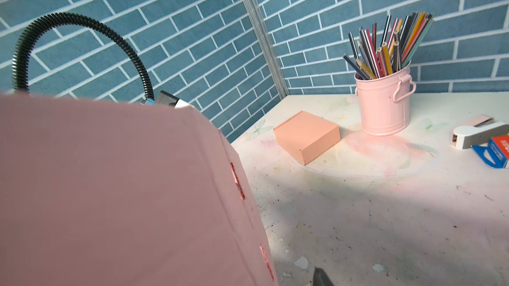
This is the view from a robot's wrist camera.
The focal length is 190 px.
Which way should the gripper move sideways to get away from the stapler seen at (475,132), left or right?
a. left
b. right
a
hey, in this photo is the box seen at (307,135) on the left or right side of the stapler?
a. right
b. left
b
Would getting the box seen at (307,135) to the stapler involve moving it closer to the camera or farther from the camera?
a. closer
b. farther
a
